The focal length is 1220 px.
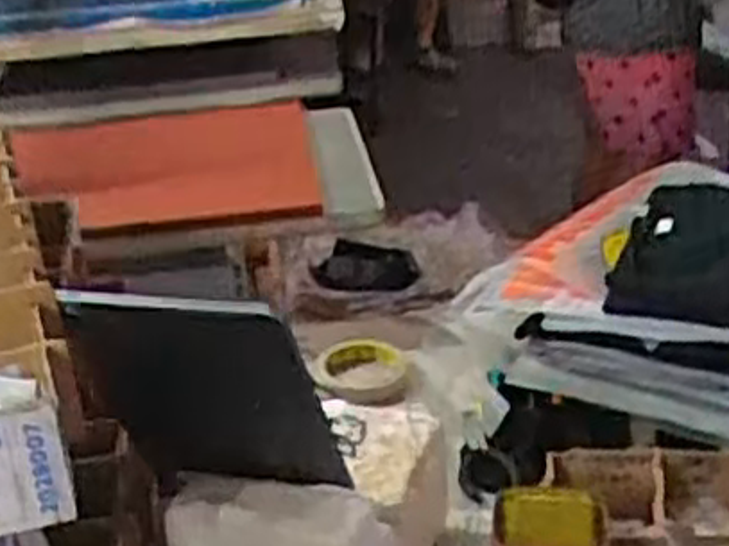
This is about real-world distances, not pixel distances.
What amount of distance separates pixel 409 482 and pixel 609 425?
0.29 metres

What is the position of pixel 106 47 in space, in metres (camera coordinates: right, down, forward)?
(-0.418, -0.365, 1.975)

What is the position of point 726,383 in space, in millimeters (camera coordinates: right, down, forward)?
(318, 99, 1105)

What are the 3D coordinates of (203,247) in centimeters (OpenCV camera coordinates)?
(-19.2, -3.0, 145.0)

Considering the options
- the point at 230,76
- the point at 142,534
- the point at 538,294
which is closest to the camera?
the point at 142,534

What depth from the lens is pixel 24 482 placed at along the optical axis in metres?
0.65

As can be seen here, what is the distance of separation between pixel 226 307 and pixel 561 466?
39.4 cm

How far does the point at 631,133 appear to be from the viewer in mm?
2626

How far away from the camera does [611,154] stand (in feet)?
8.66

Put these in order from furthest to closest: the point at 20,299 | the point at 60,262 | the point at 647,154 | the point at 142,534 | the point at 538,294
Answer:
1. the point at 647,154
2. the point at 538,294
3. the point at 60,262
4. the point at 142,534
5. the point at 20,299

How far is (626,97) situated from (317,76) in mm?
872

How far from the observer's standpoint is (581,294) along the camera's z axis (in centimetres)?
122.3

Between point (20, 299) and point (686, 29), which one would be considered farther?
point (686, 29)

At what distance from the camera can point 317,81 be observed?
2.00 metres

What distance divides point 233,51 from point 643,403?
38.41 inches

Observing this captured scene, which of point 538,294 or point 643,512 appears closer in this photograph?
point 643,512

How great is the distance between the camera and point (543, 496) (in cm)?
93.0

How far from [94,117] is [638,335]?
1081mm

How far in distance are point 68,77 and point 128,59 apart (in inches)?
4.26

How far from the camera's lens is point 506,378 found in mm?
1171

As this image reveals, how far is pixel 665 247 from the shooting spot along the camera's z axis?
3.892ft

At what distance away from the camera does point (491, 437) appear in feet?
3.79
